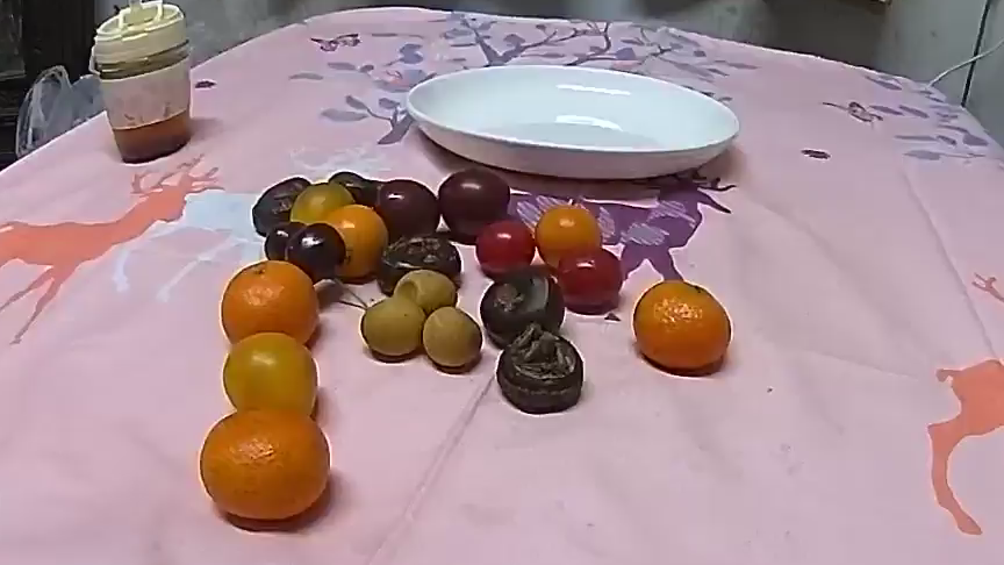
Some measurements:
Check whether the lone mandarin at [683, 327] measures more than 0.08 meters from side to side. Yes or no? No.
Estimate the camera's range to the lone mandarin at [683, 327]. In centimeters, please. The camera is 30.0 centimeters from the lone mandarin at [683, 327].
